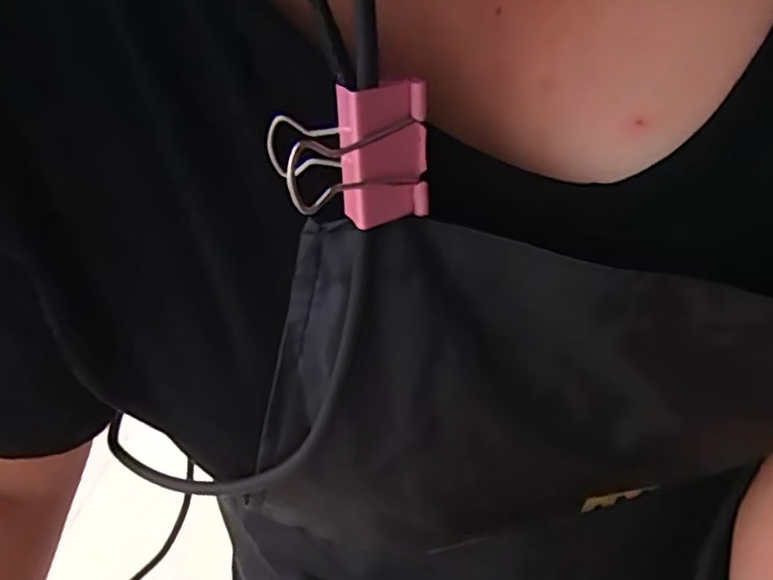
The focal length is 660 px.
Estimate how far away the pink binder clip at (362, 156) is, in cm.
16.0
